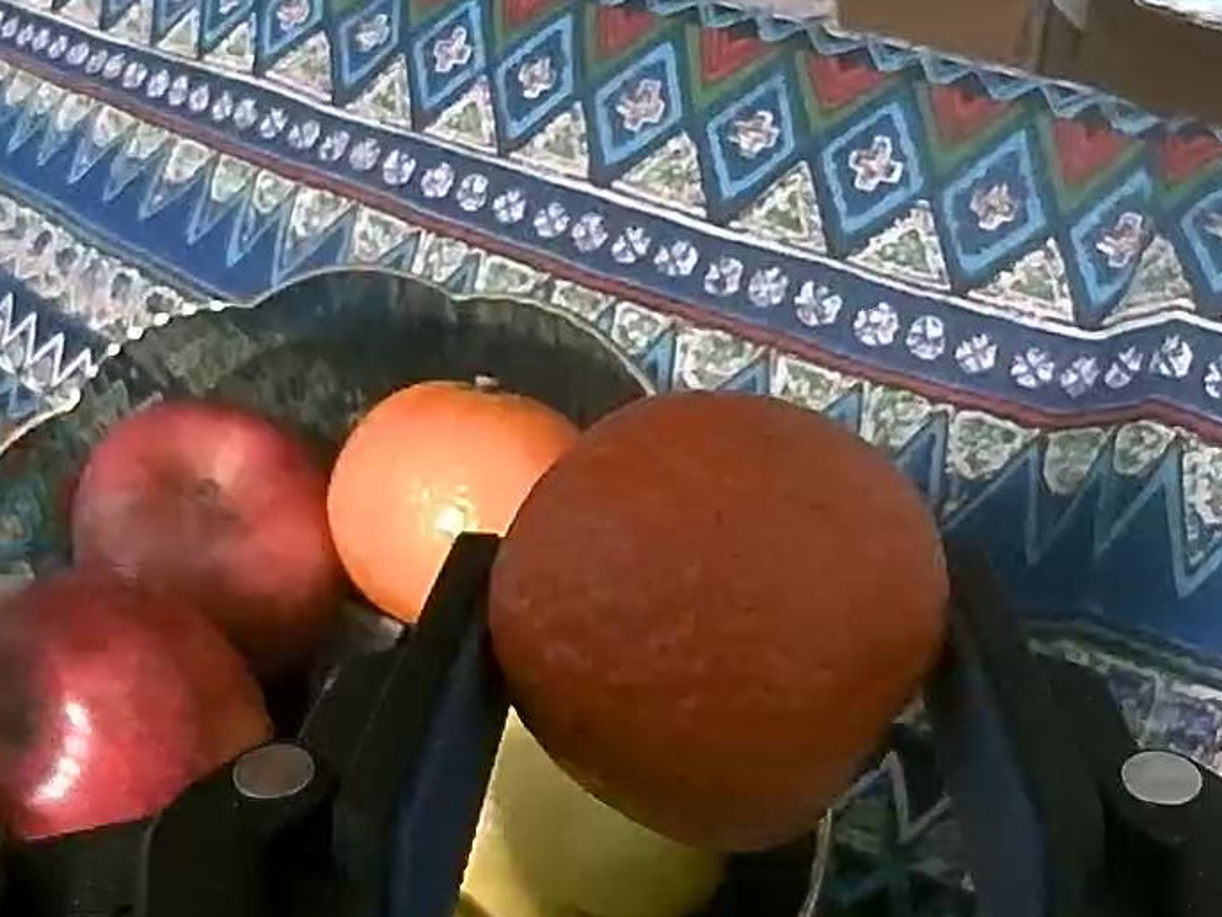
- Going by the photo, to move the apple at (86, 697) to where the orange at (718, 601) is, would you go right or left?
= right
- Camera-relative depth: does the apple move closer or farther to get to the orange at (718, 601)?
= closer
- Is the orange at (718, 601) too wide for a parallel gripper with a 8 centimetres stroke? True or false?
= false
